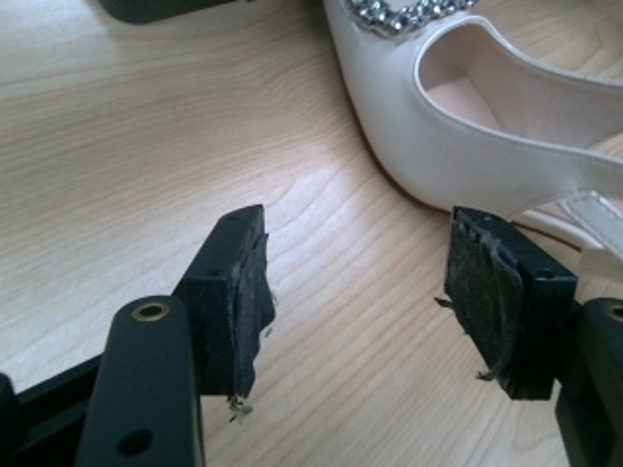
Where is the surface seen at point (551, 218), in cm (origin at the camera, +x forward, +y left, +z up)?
(14.9, -8.5, 0.5)

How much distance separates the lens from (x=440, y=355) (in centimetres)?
16.0

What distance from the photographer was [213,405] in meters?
0.129

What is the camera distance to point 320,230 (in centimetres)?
16.7

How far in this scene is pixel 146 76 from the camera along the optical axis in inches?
6.75

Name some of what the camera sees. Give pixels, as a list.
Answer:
- sparkly buckle [400,12]

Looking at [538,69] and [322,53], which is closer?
[538,69]

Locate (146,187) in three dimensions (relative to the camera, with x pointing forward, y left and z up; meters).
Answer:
(0.152, 0.059, 0.016)

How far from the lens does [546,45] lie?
10.97 inches

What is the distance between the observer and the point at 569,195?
0.422ft

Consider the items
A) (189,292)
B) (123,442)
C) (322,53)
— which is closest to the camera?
(123,442)

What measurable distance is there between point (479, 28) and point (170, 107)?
0.450 feet

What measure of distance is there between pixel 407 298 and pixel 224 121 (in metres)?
0.103

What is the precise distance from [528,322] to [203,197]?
118 mm

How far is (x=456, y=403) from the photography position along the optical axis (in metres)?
0.153

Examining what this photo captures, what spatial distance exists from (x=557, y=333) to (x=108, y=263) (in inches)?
4.99

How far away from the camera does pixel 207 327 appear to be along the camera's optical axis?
0.245ft

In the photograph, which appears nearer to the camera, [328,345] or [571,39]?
[328,345]
